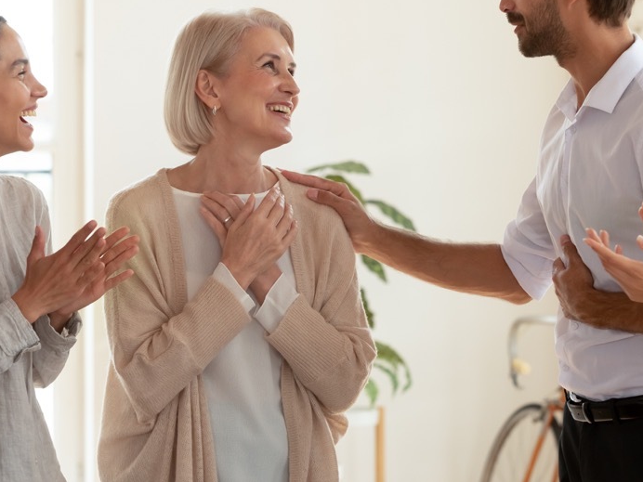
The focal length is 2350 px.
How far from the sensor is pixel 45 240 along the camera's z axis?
14.4 feet

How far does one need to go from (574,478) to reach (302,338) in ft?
2.43

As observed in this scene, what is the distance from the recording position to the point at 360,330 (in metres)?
4.71

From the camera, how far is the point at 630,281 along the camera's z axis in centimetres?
399

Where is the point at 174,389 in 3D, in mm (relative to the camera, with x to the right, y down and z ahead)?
(-278, 281, 4438)

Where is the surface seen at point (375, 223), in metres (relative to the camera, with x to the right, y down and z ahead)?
(0.13, -0.04, 5.57)

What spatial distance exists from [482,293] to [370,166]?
3.84 meters

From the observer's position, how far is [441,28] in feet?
32.1

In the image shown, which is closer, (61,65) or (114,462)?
(114,462)

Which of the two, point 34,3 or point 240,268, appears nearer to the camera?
point 240,268

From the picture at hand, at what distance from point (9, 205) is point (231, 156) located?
0.63m

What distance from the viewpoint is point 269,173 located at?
5.06 meters

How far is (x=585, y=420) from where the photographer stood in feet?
15.7

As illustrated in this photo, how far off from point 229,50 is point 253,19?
0.11 metres

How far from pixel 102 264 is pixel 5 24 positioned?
1.78ft

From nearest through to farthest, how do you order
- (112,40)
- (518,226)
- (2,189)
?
(2,189), (518,226), (112,40)

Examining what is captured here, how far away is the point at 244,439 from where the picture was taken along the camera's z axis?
4.58 m

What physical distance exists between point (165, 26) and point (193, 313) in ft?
15.8

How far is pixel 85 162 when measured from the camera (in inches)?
371

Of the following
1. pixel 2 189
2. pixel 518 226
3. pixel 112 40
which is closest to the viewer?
pixel 2 189

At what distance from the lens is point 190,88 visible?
16.2 feet

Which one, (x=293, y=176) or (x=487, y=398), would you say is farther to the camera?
(x=487, y=398)

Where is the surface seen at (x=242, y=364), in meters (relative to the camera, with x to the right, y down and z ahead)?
(-0.16, 0.24, 4.65)
